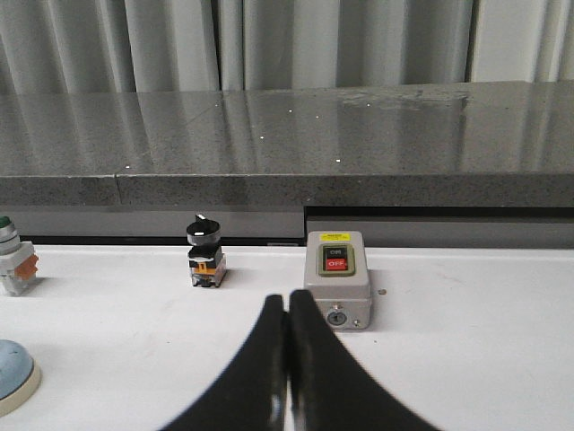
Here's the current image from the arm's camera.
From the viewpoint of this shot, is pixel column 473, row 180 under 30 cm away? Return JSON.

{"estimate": false}

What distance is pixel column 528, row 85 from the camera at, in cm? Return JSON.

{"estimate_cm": 93.0}

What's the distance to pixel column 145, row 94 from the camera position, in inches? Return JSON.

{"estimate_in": 41.7}

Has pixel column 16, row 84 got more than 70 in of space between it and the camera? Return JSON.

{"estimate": false}

